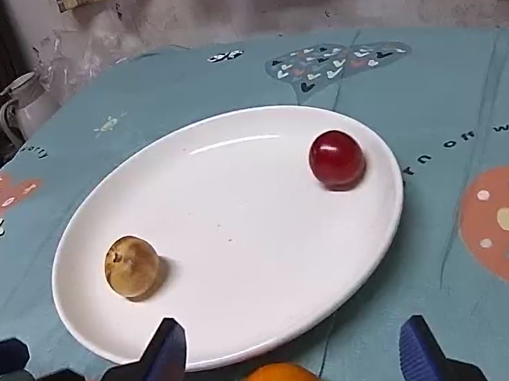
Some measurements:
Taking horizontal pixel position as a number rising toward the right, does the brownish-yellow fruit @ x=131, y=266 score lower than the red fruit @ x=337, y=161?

yes

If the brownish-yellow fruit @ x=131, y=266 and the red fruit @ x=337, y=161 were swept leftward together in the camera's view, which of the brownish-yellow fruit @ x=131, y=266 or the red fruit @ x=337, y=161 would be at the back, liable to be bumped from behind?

the red fruit

